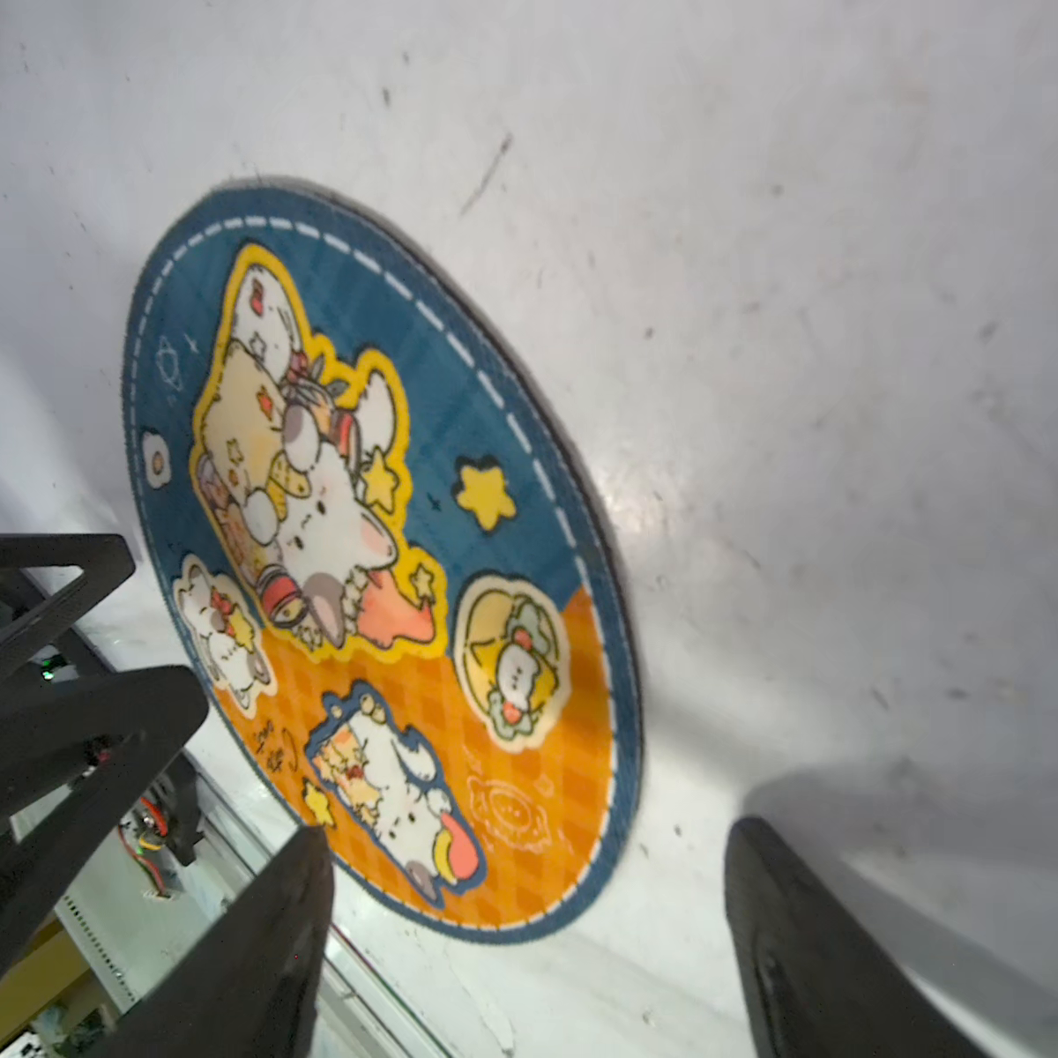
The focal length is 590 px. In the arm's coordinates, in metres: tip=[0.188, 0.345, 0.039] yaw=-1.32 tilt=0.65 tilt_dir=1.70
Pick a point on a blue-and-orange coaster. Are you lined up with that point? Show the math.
Blue-and-orange coaster: at (378, 545)
Going straight down, the gripper lands at: (594, 776)
Gap right in the image ≈ -0.051 m
Gap up in the image ≈ 0.031 m
Image right, in the arm's axes = (cos(yaw), sin(yaw)) = (cos(-1.32), sin(-1.32)) = (0.248, -0.969)
Image up, in the arm's axes = (-sin(yaw), cos(yaw)) = (0.969, 0.248)
Move = gap right × image right + gap up × image up = -0.051 × (0.248, -0.969) + 0.031 × (0.969, 0.248) = (0.017, 0.057) m
Target = tip + move = (0.188, 0.345) + (0.017, 0.057) = (0.205, 0.402) m
Length of the move = √(0.017² + 0.057²) = 0.059 m
Lined up (within 0.02 m)? 0.059 ≥ 0.02, so no
